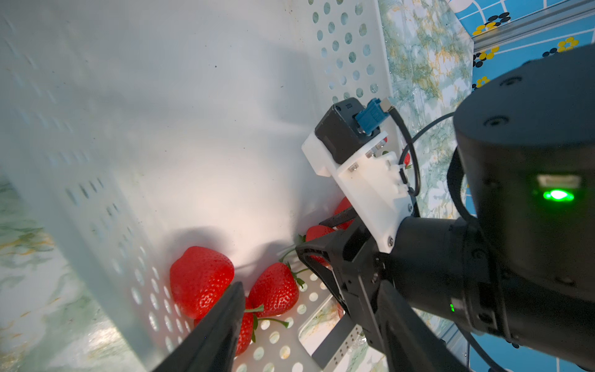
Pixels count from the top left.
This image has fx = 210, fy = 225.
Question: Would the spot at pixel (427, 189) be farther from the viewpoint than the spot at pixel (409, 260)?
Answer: Yes

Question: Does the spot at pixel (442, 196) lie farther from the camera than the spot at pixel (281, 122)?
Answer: Yes

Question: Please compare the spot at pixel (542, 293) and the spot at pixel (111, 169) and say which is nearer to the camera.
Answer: The spot at pixel (542, 293)

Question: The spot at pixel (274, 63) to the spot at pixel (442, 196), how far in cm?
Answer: Approximately 46.9 cm

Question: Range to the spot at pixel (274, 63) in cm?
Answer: Approximately 20.2 cm

